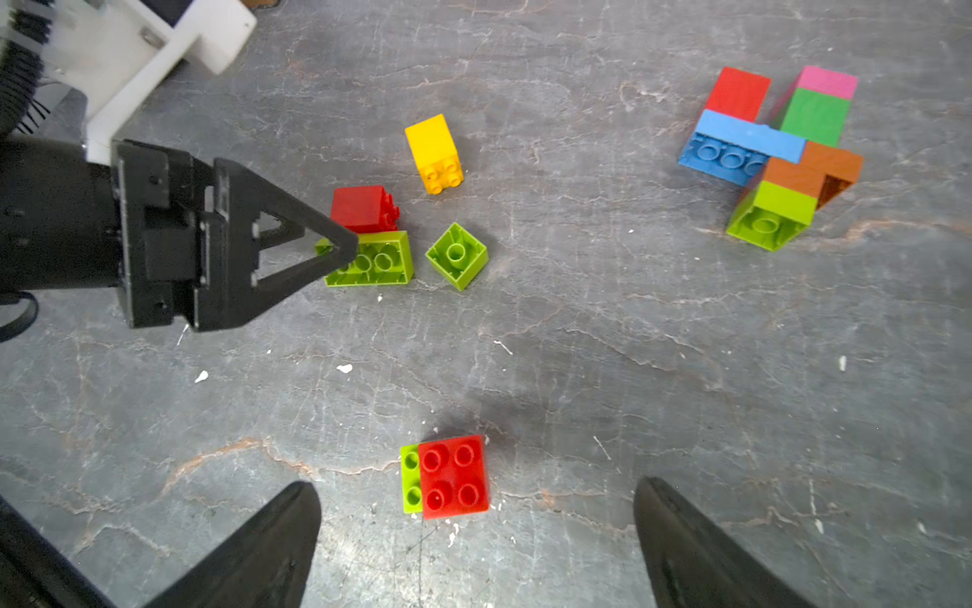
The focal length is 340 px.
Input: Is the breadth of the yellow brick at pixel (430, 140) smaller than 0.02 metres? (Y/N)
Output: N
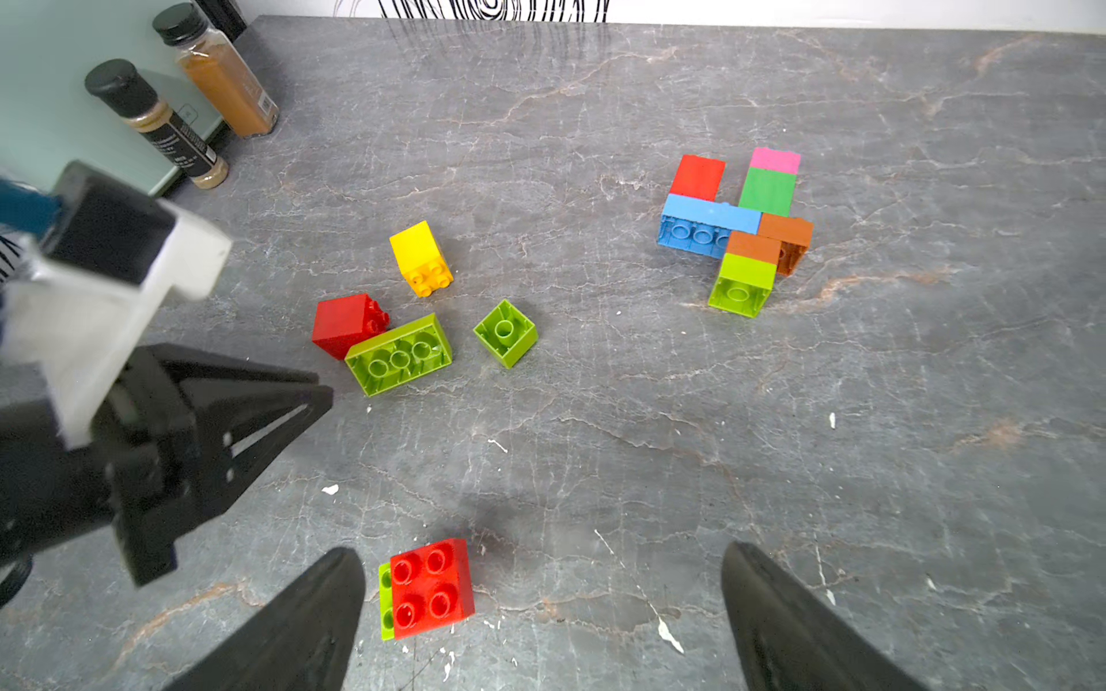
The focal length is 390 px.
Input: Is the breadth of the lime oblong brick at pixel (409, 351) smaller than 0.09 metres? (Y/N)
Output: Y
